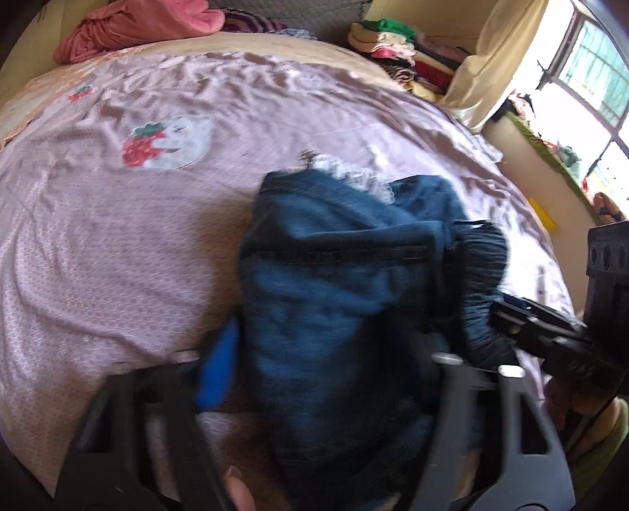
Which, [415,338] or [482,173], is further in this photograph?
[482,173]

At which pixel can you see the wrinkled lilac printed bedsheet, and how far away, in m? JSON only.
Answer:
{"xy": [118, 244], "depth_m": 0.108}

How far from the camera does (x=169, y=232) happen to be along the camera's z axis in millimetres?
123

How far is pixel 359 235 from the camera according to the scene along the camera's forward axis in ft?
0.352

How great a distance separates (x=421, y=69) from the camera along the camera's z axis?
1.177 m

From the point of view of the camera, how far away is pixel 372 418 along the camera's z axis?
0.259 ft

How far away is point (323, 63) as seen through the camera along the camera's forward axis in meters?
0.614

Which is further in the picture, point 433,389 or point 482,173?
point 482,173

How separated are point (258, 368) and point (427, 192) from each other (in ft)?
0.539

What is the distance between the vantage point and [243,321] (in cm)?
10.3

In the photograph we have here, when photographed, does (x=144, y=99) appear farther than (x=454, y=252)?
Yes

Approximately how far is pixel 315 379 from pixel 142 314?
0.085 metres

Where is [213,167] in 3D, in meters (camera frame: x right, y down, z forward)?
(-0.075, -0.063, 0.164)

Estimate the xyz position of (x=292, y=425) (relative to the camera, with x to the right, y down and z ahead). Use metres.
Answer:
(-0.008, 0.066, 0.074)

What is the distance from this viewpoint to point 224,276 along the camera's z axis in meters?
0.119

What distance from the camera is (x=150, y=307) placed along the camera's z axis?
0.312ft

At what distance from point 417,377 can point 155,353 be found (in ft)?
0.352

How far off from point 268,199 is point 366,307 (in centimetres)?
7.1
